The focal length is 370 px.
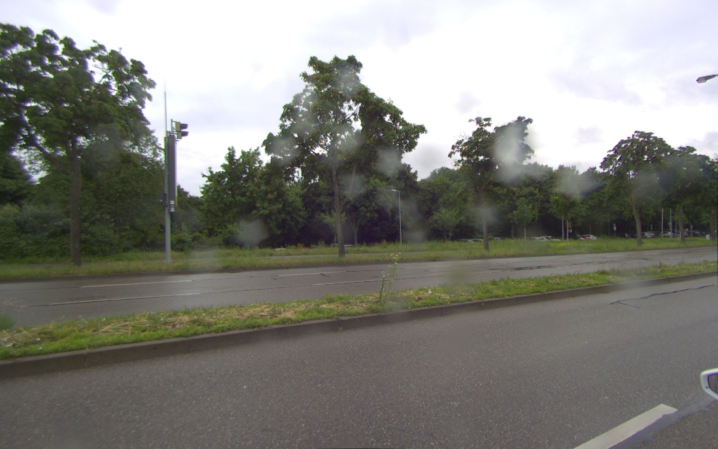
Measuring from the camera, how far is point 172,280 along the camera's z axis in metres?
11.2

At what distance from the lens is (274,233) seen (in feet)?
136

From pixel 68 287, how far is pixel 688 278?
17784 millimetres

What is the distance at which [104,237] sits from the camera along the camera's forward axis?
20.2m

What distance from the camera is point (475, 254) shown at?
24.2m

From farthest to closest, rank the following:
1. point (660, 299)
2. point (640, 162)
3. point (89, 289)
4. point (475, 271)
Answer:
point (640, 162) → point (475, 271) → point (89, 289) → point (660, 299)

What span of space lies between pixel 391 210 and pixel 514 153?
79.1ft

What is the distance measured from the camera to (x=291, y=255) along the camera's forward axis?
2021 centimetres

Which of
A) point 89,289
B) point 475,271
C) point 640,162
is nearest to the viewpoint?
point 89,289

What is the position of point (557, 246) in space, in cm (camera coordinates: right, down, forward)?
(1648, 155, 3104)

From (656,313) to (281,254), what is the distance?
1676 centimetres

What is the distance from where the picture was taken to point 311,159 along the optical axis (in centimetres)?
2202

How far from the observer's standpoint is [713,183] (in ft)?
138

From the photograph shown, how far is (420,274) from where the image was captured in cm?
1236

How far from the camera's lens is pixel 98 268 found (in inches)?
552

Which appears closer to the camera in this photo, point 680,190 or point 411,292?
point 411,292

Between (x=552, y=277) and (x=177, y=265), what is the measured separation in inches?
549

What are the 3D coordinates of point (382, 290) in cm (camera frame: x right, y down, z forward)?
(40, 118, 713)

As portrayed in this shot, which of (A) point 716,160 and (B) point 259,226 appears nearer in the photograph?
(B) point 259,226

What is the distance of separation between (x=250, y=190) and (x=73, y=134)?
70.8 ft

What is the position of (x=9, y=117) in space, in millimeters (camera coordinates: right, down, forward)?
(-12365, -3695, 12928)

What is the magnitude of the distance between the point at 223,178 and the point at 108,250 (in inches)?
636

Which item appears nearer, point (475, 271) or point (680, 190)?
point (475, 271)
